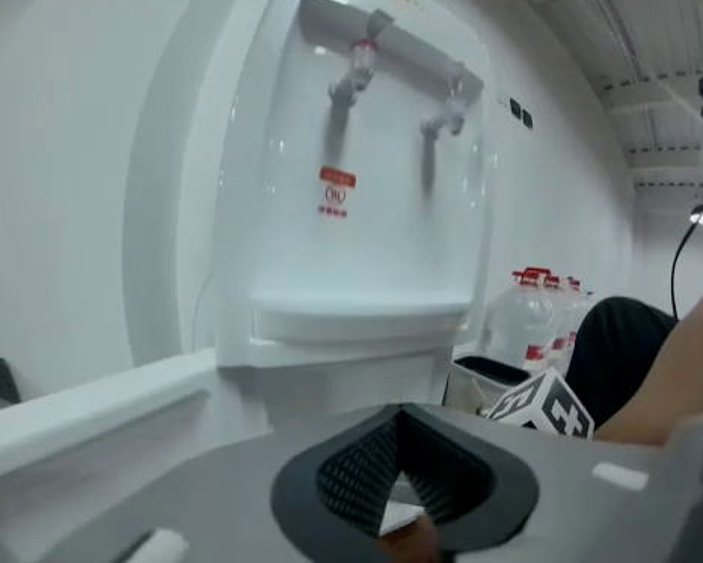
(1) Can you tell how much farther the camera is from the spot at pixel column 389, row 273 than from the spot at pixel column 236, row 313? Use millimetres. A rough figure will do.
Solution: around 80 millimetres
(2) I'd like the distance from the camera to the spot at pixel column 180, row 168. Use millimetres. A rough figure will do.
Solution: around 439 millimetres
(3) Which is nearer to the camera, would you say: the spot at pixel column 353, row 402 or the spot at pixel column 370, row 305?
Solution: the spot at pixel column 370, row 305
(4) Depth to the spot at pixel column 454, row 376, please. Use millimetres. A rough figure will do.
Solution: around 662 millimetres
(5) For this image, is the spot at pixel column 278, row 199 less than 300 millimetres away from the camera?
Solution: yep
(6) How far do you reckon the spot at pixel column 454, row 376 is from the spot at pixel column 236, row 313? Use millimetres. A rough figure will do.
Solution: around 717 millimetres
